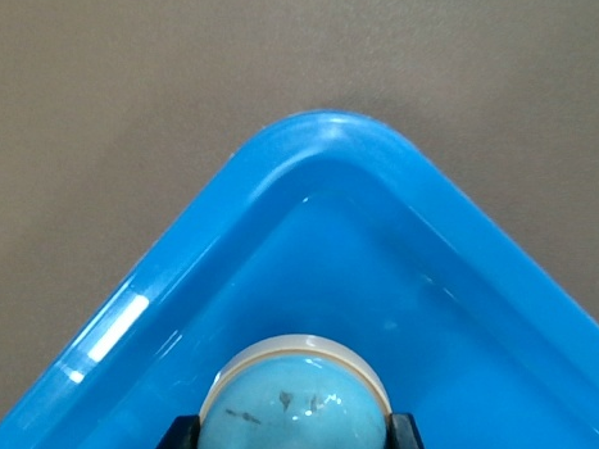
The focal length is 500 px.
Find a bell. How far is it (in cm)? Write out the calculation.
Pixel: (295, 439)
Edges: (198, 447), (388, 447)
Apparent span = 388 − 198 = 190 px
True span ≈ 5.3 cm
Distance from the camera = focal length × true span / apparent span = 500 × 5.3 / 190 = 13.9 cm
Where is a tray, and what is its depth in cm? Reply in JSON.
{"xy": [336, 139], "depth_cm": 14.9}
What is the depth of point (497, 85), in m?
0.178
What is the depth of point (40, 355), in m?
0.190
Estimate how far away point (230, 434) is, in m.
0.134
